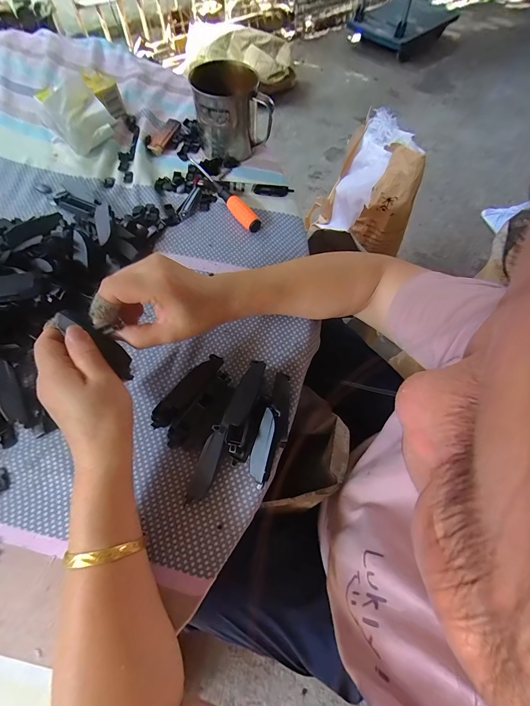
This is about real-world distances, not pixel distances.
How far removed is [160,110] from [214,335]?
0.434 meters

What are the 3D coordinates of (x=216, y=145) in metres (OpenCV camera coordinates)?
(-0.074, -0.312, 0.443)

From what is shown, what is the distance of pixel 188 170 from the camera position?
44.6 centimetres

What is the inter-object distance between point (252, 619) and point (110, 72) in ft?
2.917

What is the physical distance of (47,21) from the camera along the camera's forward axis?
4.926 ft

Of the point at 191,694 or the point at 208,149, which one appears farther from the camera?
the point at 191,694

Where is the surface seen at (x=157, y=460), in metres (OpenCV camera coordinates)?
(-0.105, 0.105, 0.288)

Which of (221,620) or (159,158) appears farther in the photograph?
(159,158)

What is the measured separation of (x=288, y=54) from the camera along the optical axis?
6.412 feet

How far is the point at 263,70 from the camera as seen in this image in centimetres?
190.5

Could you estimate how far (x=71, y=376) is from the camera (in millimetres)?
218

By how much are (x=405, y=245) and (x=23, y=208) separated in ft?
4.940

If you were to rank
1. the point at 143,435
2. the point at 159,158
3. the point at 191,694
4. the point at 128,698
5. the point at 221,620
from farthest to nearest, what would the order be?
the point at 191,694, the point at 159,158, the point at 221,620, the point at 143,435, the point at 128,698

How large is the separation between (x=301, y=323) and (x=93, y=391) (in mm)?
226

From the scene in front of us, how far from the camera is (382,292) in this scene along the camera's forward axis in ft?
1.086

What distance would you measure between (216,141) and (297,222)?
0.180 meters

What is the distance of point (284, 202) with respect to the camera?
0.425 m

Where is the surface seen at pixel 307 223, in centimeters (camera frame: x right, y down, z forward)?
(17.2, -53.1, 120.9)

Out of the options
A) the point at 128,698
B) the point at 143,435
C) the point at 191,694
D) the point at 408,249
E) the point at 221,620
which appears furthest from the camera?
the point at 408,249

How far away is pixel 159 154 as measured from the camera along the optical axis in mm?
460

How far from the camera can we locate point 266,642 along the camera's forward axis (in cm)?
34.3

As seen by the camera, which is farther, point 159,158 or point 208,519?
point 159,158

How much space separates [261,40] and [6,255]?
2423 millimetres
